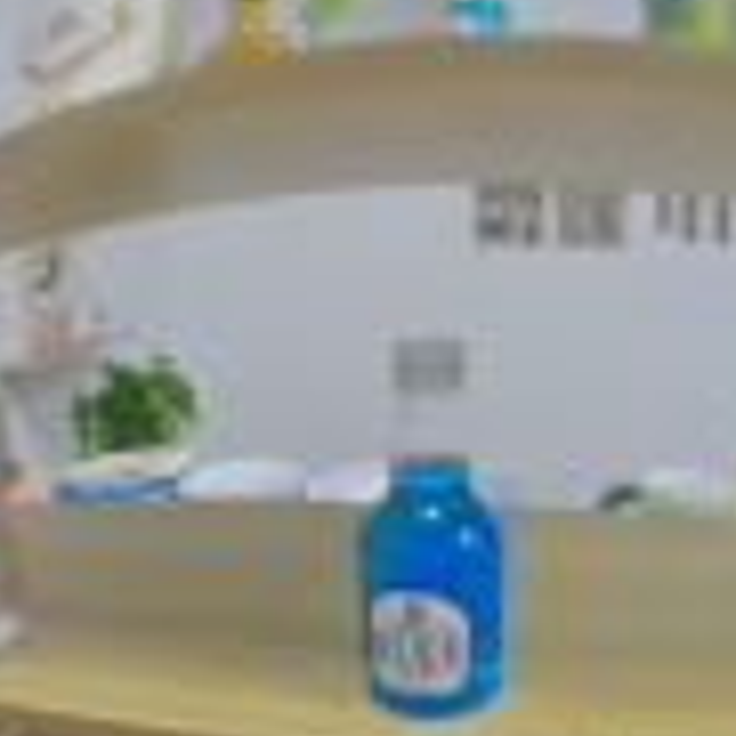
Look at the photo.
Check whether the camera can see a shelf. (Y/N) Y
Tell me if the spot at pixel (157, 60) is nearer to the camera than 0.3 m. (Y/N) Y
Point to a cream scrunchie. Not visible
